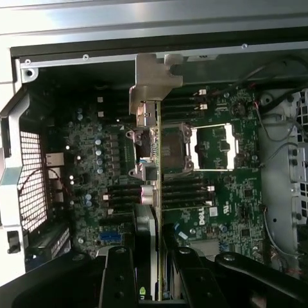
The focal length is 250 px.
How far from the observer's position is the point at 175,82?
12.8 centimetres

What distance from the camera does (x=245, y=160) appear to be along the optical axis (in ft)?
1.25

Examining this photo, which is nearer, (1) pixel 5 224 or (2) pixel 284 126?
(1) pixel 5 224

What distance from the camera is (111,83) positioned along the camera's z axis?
342 mm

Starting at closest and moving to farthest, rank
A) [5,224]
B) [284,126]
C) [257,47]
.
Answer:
[5,224]
[257,47]
[284,126]

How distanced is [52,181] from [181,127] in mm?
197

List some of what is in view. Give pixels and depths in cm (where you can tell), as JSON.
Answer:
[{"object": "gpu", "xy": [150, 90]}, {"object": "motherboard", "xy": [89, 161], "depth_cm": 36.0}]

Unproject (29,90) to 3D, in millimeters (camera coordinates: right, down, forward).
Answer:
(-115, -59, 225)

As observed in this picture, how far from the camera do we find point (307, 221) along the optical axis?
0.36m

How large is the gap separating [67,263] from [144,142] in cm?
28.0

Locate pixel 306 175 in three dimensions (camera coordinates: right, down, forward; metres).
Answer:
(0.179, 0.025, 0.309)

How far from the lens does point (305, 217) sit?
0.39 metres

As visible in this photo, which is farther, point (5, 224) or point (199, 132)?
point (199, 132)

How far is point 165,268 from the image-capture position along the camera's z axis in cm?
12.4

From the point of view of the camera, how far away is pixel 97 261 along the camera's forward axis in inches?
4.04

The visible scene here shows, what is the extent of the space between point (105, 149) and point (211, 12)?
10.33 inches

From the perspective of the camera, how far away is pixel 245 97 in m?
0.38

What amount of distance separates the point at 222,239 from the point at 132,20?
355 millimetres
